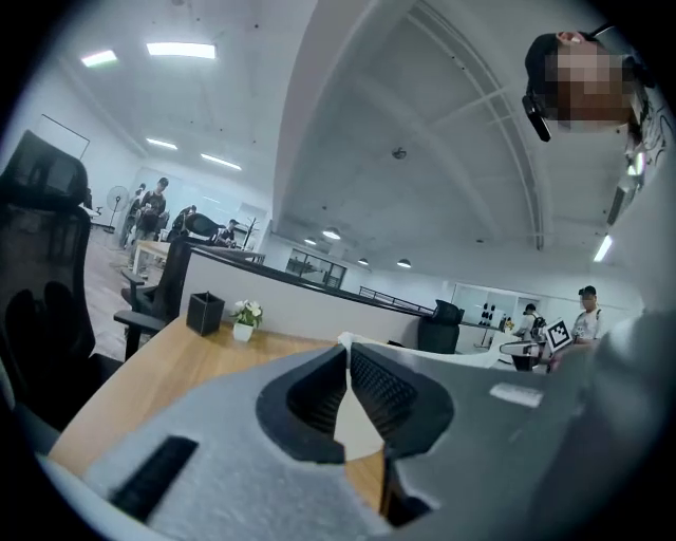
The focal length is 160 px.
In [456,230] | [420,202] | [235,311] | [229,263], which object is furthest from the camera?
[456,230]

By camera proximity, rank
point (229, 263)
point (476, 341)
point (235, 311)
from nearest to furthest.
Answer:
point (235, 311)
point (229, 263)
point (476, 341)

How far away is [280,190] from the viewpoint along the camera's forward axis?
2.514m

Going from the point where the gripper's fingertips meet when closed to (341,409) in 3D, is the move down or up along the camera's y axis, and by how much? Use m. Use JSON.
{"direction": "down", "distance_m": 0.317}

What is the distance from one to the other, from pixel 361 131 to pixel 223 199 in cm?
425.1

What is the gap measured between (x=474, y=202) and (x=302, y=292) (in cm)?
416.8

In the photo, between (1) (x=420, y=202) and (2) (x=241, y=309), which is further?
(1) (x=420, y=202)

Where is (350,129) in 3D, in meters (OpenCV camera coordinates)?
(0.112, -2.452, 2.322)

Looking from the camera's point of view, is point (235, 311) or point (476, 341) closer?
point (235, 311)

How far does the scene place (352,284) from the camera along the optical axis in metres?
7.310

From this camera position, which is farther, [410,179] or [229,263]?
[410,179]

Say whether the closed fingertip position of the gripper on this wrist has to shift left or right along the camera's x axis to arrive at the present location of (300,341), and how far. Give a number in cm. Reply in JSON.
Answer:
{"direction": "left", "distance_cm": 20.3}

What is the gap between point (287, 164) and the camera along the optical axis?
5.509 feet

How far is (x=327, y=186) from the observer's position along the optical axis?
4.338m

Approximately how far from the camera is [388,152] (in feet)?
8.606

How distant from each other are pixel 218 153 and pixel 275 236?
3.664 metres

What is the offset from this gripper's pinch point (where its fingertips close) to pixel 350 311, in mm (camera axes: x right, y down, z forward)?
(26, 182, 715)

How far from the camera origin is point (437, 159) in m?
2.318

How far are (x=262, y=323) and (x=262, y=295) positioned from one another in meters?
0.130

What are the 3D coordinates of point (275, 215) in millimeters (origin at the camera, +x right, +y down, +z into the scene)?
(-1944, -1471, 4194)

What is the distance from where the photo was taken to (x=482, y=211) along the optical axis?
3.037 meters

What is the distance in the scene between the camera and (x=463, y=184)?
2.597m

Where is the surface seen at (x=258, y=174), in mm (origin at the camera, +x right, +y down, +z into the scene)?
(-2687, -2894, 4253)

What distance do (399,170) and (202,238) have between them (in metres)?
3.536

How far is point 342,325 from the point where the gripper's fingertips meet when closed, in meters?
0.749

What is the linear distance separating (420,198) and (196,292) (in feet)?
14.393

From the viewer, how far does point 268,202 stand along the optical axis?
4.561 metres
